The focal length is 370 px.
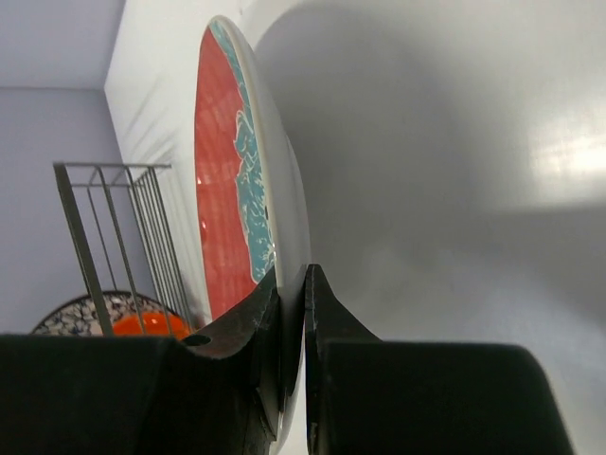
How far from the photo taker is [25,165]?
0.672m

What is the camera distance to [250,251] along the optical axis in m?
0.223

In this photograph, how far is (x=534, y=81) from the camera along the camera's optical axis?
4.25 inches

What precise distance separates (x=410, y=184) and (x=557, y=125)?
0.058 meters

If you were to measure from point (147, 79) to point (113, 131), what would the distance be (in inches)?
13.85

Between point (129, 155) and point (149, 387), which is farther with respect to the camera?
point (129, 155)

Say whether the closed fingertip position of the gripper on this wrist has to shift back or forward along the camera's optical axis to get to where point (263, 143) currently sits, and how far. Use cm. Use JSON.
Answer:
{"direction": "back", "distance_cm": 3.4}

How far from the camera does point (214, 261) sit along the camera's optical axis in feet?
0.905

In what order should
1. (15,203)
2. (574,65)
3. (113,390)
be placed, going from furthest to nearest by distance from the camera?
(15,203)
(574,65)
(113,390)

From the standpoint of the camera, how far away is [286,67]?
0.686 feet

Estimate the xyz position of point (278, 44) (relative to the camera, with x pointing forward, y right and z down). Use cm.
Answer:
(21.0, -1.9, -10.3)

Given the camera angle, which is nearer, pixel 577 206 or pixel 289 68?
pixel 577 206

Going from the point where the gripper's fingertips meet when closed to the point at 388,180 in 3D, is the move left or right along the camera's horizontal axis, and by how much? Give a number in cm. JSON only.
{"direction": "right", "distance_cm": 4.0}

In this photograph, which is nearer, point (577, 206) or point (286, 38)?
point (577, 206)

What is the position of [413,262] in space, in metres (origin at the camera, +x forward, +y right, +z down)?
(0.163, 0.045, 0.016)

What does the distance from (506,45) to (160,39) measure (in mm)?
373

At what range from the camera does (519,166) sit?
0.383 ft

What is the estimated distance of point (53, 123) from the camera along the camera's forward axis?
27.38 inches

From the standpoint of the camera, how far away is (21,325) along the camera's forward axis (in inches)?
26.07

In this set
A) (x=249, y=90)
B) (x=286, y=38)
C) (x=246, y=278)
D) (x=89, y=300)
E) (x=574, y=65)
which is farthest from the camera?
(x=89, y=300)

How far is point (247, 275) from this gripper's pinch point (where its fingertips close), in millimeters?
89

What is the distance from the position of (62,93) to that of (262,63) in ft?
2.198

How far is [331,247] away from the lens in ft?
0.691

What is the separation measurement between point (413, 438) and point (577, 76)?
111 mm

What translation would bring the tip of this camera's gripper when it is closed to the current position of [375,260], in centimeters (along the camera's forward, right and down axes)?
(3.4, 3.7, -0.2)

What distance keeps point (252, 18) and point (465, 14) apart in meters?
0.151

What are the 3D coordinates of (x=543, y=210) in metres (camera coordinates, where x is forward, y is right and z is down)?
(0.114, 0.072, -0.004)
